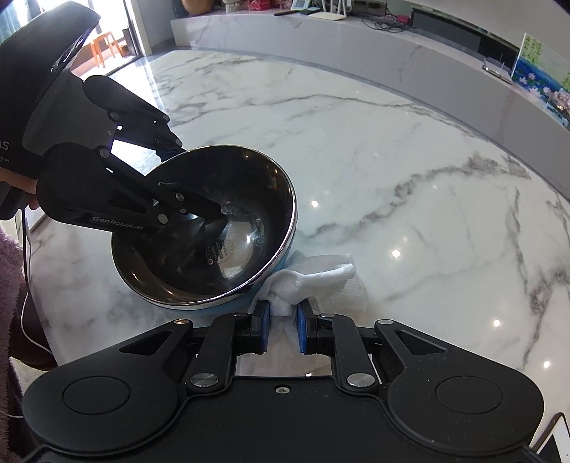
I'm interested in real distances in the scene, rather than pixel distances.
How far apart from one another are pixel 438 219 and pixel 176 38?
8.976 ft

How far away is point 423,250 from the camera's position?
22.0 cm

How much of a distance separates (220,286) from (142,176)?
0.300 feet

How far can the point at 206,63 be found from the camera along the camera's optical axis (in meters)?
0.495

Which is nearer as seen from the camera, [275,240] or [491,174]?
[275,240]

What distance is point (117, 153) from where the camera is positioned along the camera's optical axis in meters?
0.337

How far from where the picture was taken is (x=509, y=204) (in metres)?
0.242

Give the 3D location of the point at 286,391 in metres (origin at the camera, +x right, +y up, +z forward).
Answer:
(0.001, -0.035, 0.055)

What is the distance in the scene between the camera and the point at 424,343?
0.072 meters

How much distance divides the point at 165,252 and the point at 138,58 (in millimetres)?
2847

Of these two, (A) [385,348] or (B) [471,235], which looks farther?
(B) [471,235]

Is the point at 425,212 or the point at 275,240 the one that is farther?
the point at 425,212

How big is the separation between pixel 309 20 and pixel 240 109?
128.3 centimetres

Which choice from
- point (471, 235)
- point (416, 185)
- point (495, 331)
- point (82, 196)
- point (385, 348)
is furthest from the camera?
point (416, 185)

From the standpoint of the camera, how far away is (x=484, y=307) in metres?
0.184

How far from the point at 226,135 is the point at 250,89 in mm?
137

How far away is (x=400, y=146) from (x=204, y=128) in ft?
0.858

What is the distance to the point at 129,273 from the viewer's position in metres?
0.143

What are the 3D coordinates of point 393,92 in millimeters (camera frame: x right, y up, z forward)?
(575, 766, 1152)

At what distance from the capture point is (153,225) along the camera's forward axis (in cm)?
15.3

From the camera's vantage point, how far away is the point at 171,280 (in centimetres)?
17.5

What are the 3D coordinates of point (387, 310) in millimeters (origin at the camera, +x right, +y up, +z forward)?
(82, -56, 195)

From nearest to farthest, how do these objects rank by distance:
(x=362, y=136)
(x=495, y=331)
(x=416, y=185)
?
1. (x=495, y=331)
2. (x=416, y=185)
3. (x=362, y=136)
